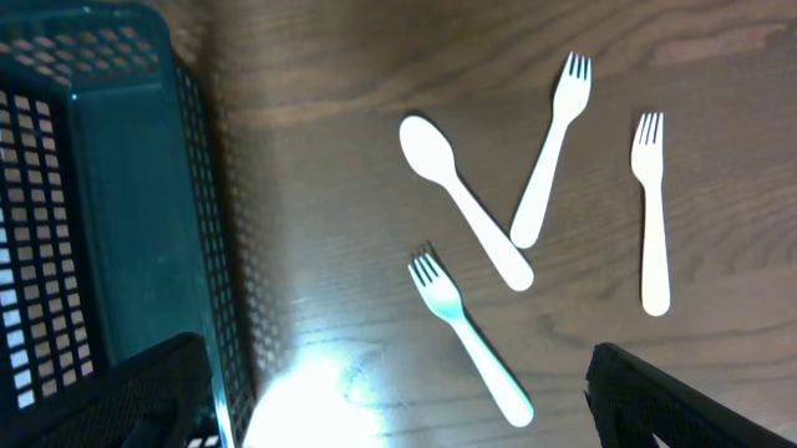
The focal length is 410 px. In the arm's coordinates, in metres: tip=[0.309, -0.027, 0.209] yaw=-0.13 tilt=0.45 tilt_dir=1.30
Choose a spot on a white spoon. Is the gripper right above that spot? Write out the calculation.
White spoon: at (425, 143)
Going straight down, the gripper lands at: (377, 273)
Error right in the picture ≈ 0.036 m
Error up in the picture ≈ 0.098 m
Picture right, in the arm's axes = (cos(yaw), sin(yaw)) = (cos(-0.13), sin(-0.13)) = (0.992, -0.130)
Picture up, in the arm's axes = (-sin(yaw), cos(yaw)) = (0.130, 0.992)
Move = error right × picture right + error up × picture up = 0.036 × (0.992, -0.130) + 0.098 × (0.130, 0.992) = (0.048, 0.093) m
Goal = tip + move = (0.309, -0.027) + (0.048, 0.093) = (0.357, 0.066) m
Length of the move = √(0.048² + 0.093²) = 0.105 m
Lined up (within 0.02 m)? 0.105 ≥ 0.02, so no
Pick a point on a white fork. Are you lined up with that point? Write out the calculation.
White fork: at (649, 138)
Going straight down, the gripper lands at: (377, 273)
Error right in the picture ≈ 0.217 m
Error up in the picture ≈ 0.107 m
Picture right, in the arm's axes = (cos(yaw), sin(yaw)) = (cos(-0.13), sin(-0.13)) = (0.992, -0.130)
Picture up, in the arm's axes = (-sin(yaw), cos(yaw)) = (0.130, 0.992)
Move = error right × picture right + error up × picture up = 0.217 × (0.992, -0.130) + 0.107 × (0.130, 0.992) = (0.229, 0.078) m
Goal = tip + move = (0.309, -0.027) + (0.229, 0.078) = (0.538, 0.051) m
Length of the move = √(0.229² + 0.078²) = 0.242 m
Lined up (within 0.02 m)? 0.242 ≥ 0.02, so no
